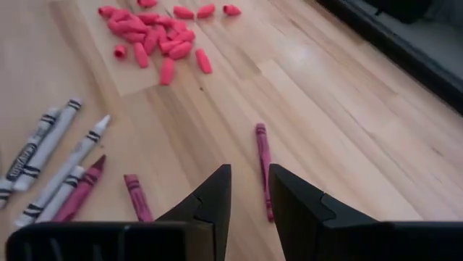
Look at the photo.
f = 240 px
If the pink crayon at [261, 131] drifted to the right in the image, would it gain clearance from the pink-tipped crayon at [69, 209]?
yes

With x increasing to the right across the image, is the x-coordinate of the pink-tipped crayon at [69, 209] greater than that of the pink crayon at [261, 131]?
no

